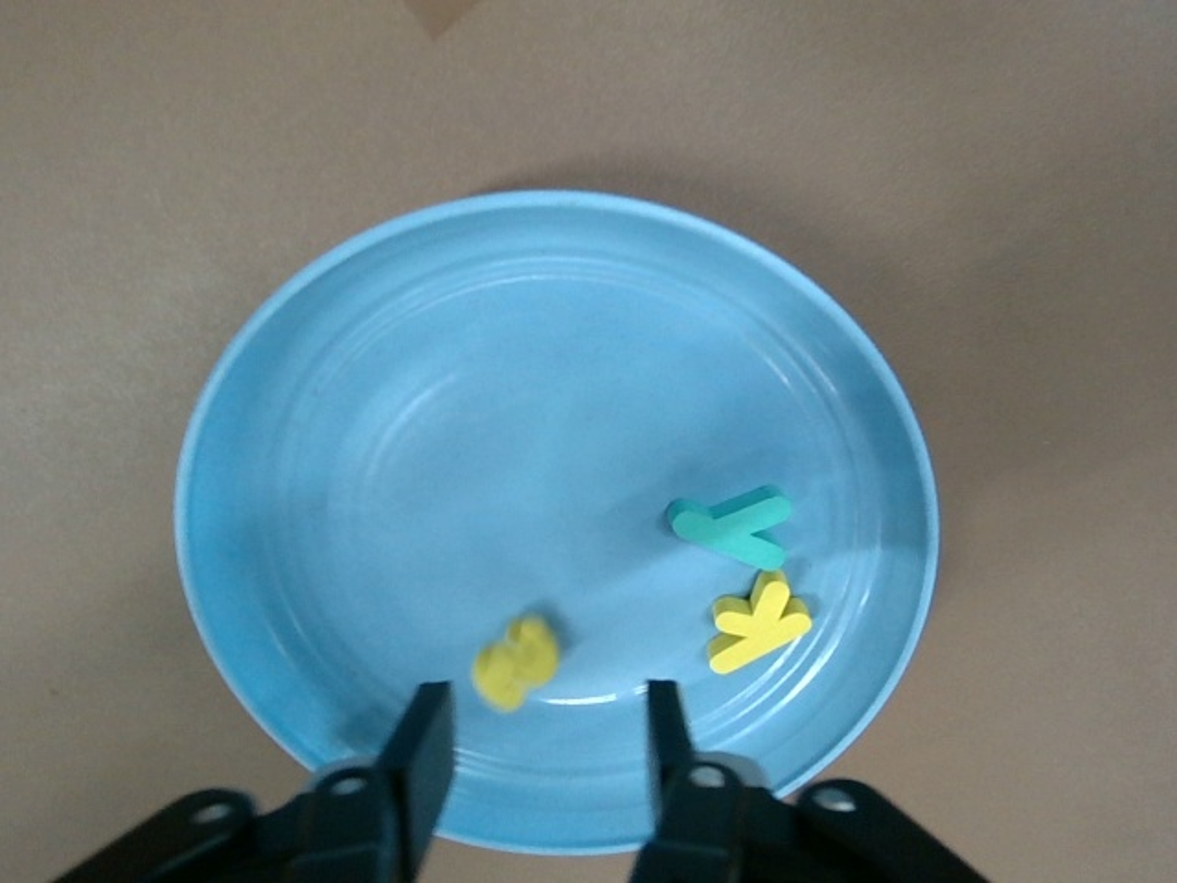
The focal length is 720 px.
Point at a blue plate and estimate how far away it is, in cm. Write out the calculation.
Location: (444, 442)
Opposite edges: (226, 350), (890, 687)
Size in pixels = sqrt((890 - 226)^2 + (687 - 350)^2) = 745 px
Actual size: about 19.4 cm
Depth = focal length * actual size / size in pixels = 720 * 19.4 / 745 = 18.7 cm
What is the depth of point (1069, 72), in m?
0.16
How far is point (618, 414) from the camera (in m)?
0.19
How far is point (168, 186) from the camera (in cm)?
17.5
